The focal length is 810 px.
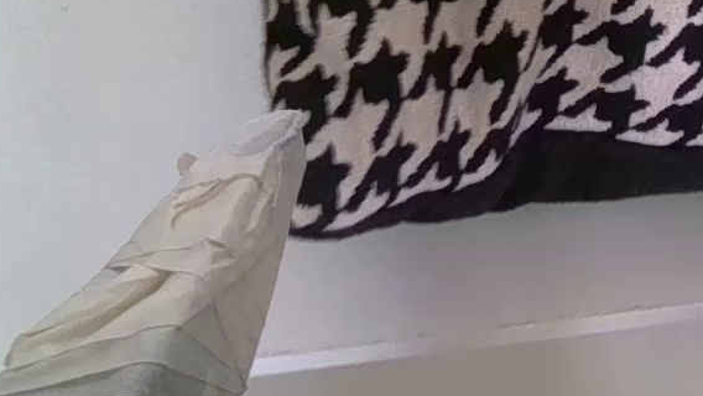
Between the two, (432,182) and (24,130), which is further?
(24,130)

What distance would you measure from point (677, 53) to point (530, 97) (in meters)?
0.04

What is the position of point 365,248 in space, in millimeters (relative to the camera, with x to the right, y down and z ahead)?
(6, 16, 269)

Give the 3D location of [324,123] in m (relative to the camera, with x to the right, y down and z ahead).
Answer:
(-0.006, -0.019, 0.206)

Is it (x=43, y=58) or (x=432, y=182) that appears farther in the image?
(x=43, y=58)

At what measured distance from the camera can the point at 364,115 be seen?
20.6cm

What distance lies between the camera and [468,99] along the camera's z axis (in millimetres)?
208

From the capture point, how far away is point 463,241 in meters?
0.27

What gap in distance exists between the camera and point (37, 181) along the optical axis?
0.942ft

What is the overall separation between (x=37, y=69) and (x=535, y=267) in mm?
186

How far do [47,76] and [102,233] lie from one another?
6.6cm

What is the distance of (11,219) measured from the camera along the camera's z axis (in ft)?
0.92

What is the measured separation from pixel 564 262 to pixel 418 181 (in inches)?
3.22

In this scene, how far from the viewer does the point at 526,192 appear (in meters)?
0.24

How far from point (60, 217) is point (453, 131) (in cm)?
14.0

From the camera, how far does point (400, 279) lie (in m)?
0.27

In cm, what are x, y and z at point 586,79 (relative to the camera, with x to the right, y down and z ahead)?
(6.4, -3.2, 21.2)

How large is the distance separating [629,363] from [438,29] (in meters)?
0.59

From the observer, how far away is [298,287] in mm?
266

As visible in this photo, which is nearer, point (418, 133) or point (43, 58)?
point (418, 133)

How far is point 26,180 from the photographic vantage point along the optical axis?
0.29 m
